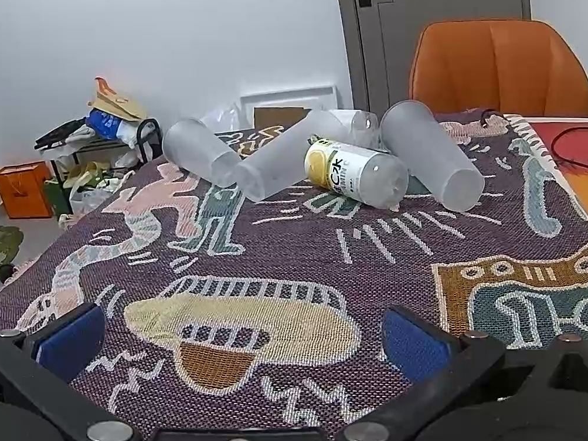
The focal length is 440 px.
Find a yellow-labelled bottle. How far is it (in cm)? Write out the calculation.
Pixel: (356, 174)
Edge pixels: (348, 197), (363, 148)
Size in pixels = sqrt((363 - 348)^2 + (197 - 148)^2) = 51 px
Physical size: about 6.0 cm
Distance = focal length * physical size / size in pixels = 440 * 6.0 / 51 = 51.8 cm
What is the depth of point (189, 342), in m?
0.359
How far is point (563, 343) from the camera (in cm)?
7.4
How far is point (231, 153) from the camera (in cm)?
61.7
